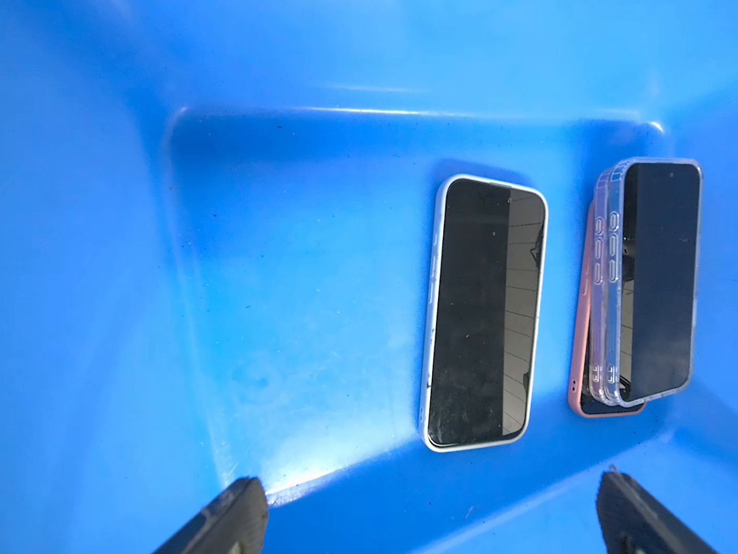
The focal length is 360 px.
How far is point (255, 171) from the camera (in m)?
0.17
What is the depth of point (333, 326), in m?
0.19
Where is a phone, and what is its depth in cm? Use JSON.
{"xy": [490, 235], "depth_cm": 21.5}
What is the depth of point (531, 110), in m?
0.22
